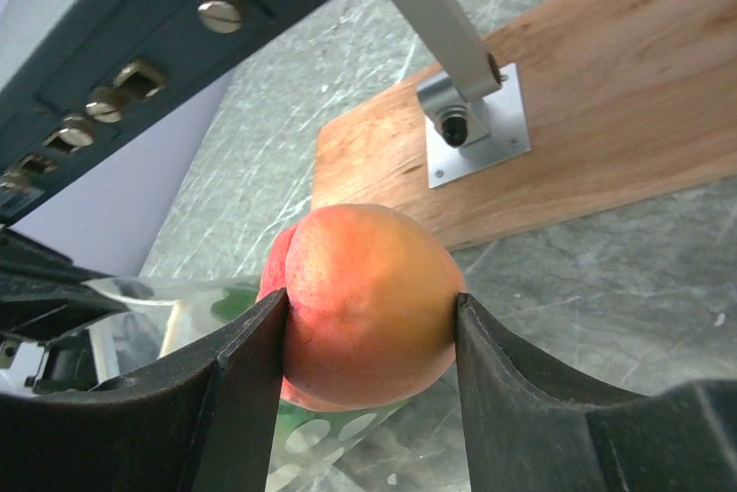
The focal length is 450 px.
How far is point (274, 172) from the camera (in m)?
0.642
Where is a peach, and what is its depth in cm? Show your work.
Location: (361, 266)
Edges: (341, 204), (389, 403)
Size in pixels = sqrt((389 - 341)**2 + (403 - 204)**2) = 205 px
Real size ~ 6.4 cm
Depth = focal length * real size / size in pixels = 450 * 6.4 / 205 = 14.0 cm
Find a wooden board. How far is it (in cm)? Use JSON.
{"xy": [670, 100], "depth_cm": 31.2}
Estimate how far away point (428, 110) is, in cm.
37.4
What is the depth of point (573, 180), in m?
0.338
